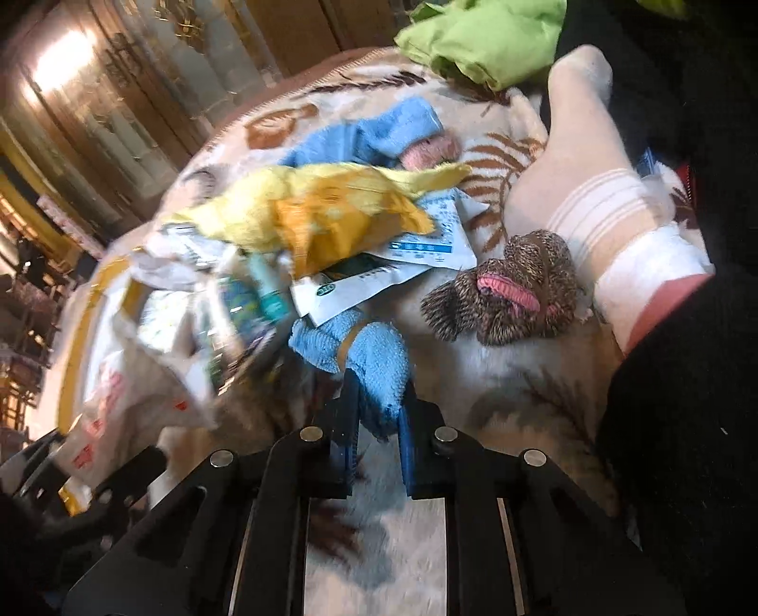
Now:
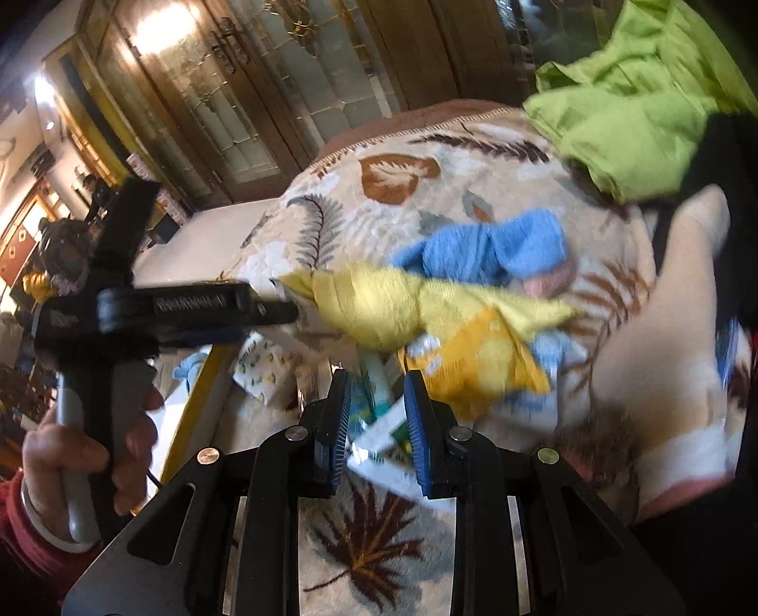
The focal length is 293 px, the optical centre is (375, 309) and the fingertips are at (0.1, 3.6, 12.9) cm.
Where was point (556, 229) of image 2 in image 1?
[425, 106]
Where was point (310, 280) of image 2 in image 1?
[189, 211]
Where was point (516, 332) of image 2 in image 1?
[392, 181]
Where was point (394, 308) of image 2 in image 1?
[265, 193]
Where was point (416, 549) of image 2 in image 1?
[358, 470]
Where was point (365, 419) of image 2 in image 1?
[253, 312]
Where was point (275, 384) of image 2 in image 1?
[177, 326]
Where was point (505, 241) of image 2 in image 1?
[375, 128]
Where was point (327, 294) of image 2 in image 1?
[206, 215]
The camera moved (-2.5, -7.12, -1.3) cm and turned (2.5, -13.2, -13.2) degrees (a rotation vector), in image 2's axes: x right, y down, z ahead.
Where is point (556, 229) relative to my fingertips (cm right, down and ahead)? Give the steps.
Same point in image 1: (425, 106)
Lens distortion: too large to triangulate
Estimated depth ≈ 18.5 cm
Right of the camera ≈ 13.7 cm
Down from the camera ≈ -6.1 cm
From the fingertips = (right, down, depth) - fingertips = (13.7, -6.1, 18.5) - (0.1, 3.6, 12.9) = (13.6, -9.7, 5.6) cm
Would the fingertips close on that exact spot? no
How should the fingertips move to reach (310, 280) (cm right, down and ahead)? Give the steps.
Same point in image 1: (189, 211)
Lens distortion: too large to triangulate
Estimated depth ≈ 23.0 cm
Right of the camera ≈ -5.3 cm
Down from the camera ≈ -2.4 cm
From the fingertips = (right, down, depth) - fingertips = (-5.3, -2.4, 23.0) - (0.1, 3.6, 12.9) = (-5.4, -6.0, 10.1) cm
Would the fingertips close on that exact spot? no
